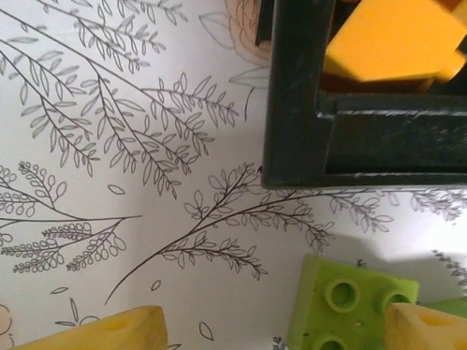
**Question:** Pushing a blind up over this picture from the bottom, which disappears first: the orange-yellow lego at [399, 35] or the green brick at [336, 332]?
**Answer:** the green brick

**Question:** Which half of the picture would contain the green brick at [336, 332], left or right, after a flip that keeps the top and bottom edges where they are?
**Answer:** left

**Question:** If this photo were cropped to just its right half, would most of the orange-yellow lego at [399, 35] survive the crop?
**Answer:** yes

